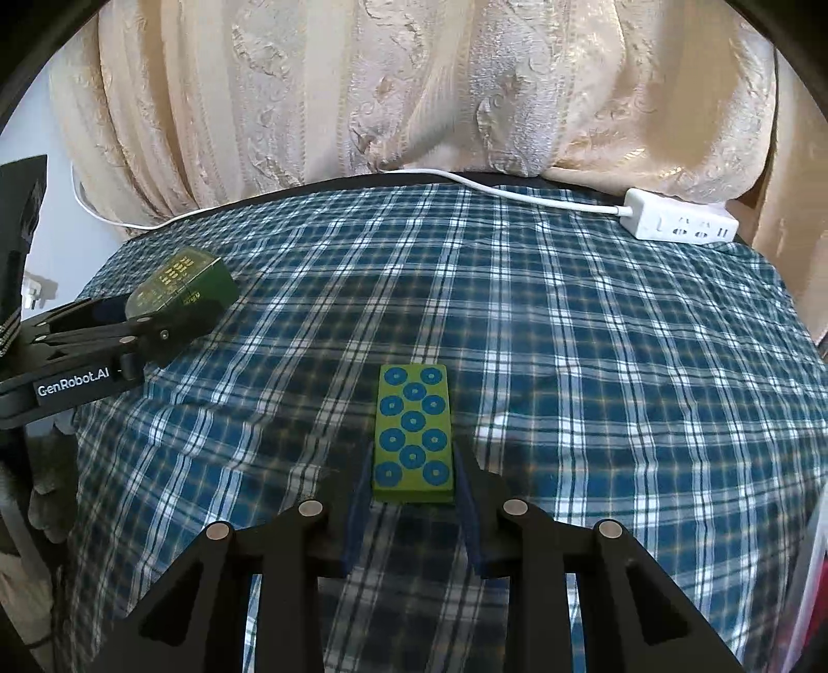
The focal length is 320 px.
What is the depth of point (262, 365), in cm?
17.8
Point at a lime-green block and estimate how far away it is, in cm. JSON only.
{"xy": [412, 435], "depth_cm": 11.7}
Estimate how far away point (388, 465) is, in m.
0.109
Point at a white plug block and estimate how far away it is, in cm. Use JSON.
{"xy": [660, 218], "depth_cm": 21.6}
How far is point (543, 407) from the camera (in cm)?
14.3
